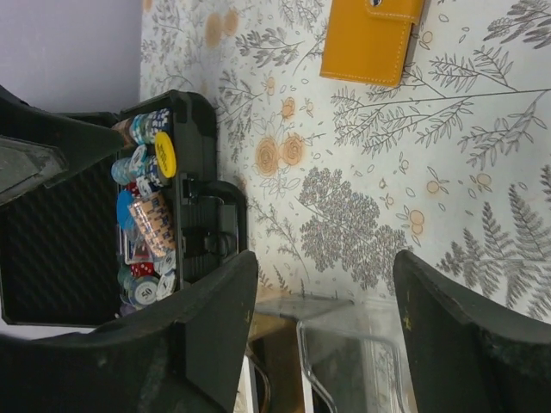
Lining my fingers up with the wallet takes a sideways move of 1.1 inches right.
Projected onto the approach axis, the distance from the fingertips to the wallet comes to 6.8 inches.
